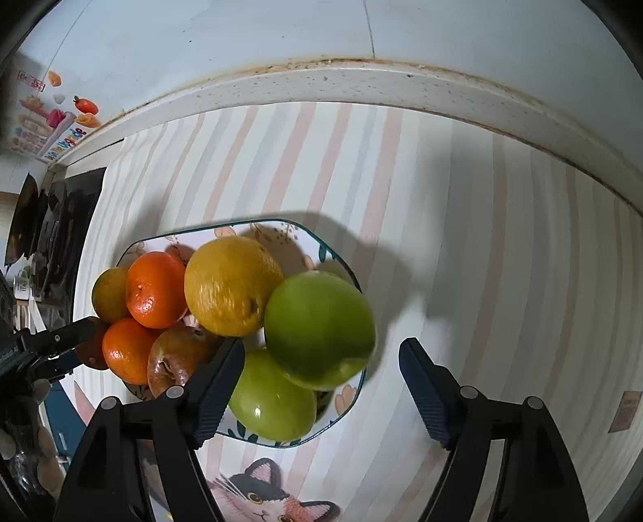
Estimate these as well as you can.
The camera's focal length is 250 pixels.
[INFO] viewer distance to the yellow citrus at (x=232, y=285): 12.2 cm.
[INFO] d(the flowered plate at (x=281, y=232), the speckled counter ledge at (x=363, y=85)): 14.5 cm.
[INFO] the surface at (x=351, y=199) z-depth: 18.4 cm.
[INFO] the speckled counter ledge at (x=363, y=85) camera distance: 17.5 cm.
[INFO] range to the surface at (x=200, y=218): 21.7 cm.
[INFO] the flowered plate at (x=281, y=232) depth: 16.5 cm.
[INFO] viewer distance to the surface at (x=146, y=292): 15.3 cm.
[INFO] the surface at (x=290, y=340) vs the surface at (x=216, y=442) closest: The surface at (x=290, y=340).
